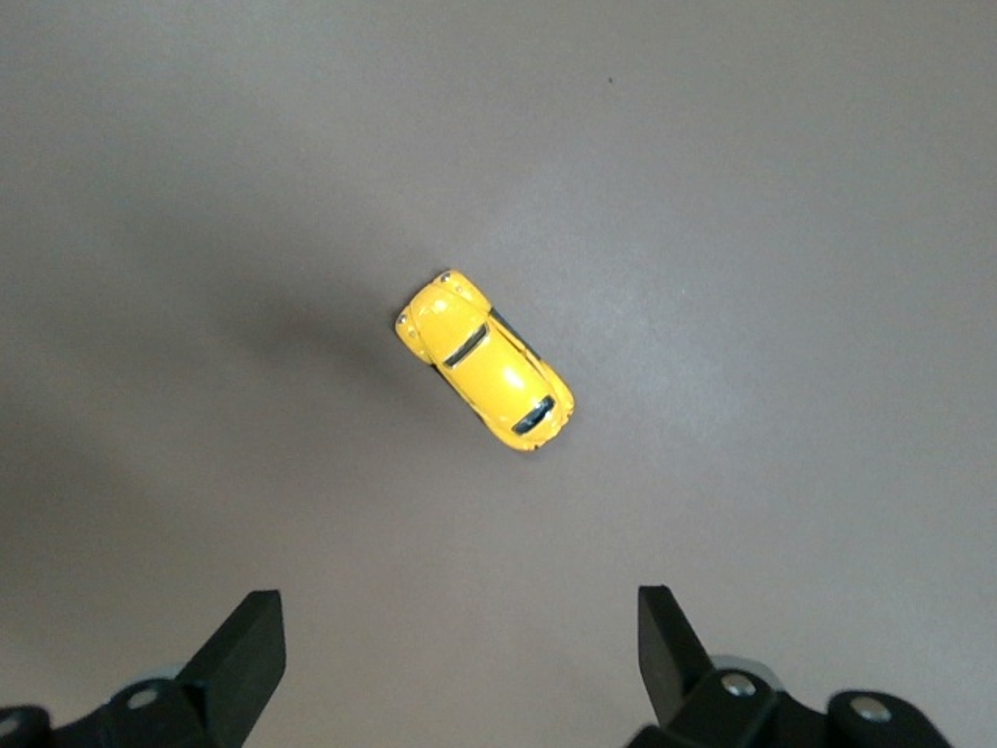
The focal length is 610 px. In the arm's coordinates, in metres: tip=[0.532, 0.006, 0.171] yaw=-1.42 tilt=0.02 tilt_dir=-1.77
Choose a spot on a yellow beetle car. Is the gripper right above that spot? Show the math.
Yellow beetle car: pixel (447, 326)
Where the gripper would land: (473, 444)
Error right in the picture ≈ -0.011 m
Error up in the picture ≈ 0.067 m
Picture right, in the arm's axes = (cos(yaw), sin(yaw)) = (cos(-1.42), sin(-1.42)) = (0.150, -0.989)
Picture up, in the arm's axes = (-sin(yaw), cos(yaw)) = (0.989, 0.150)
Move = error right * picture right + error up * picture up = -0.011 * (0.150, -0.989) + 0.067 * (0.989, 0.150) = (0.065, 0.021) m
Goal = tip + move = (0.532, 0.006) + (0.065, 0.021) = (0.597, 0.027) m
Length of the move = sqrt(0.065^2 + 0.021^2) = 0.068 m
Lined up (within 0.02 m)? 0.068 >= 0.02, so no
